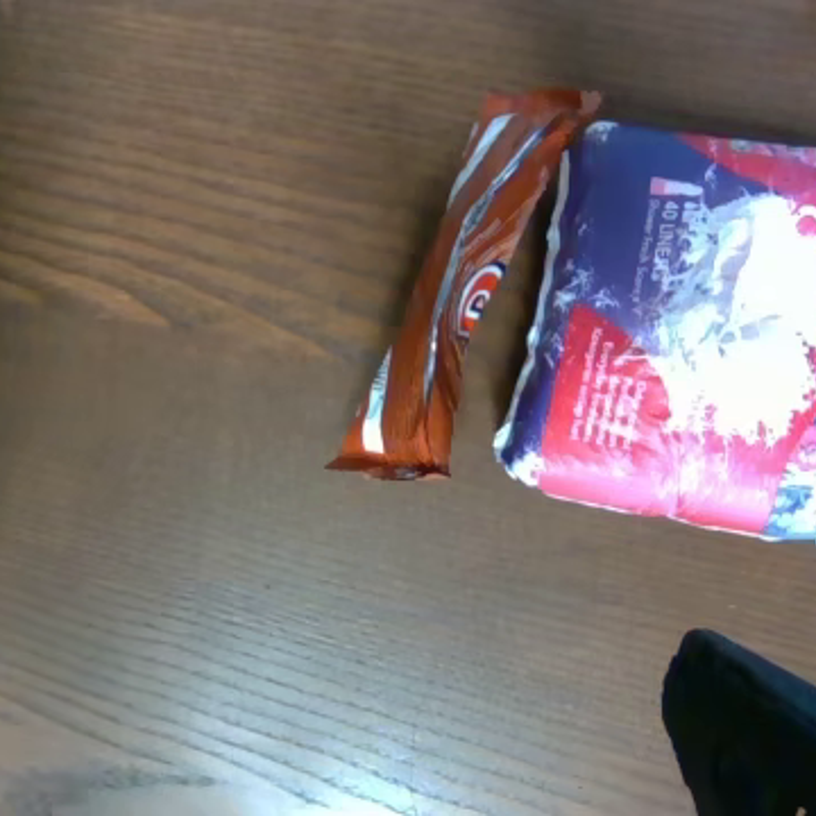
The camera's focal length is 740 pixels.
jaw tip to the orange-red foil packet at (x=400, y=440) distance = 18 cm
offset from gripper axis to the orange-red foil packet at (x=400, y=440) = 3 cm right; 6 cm down
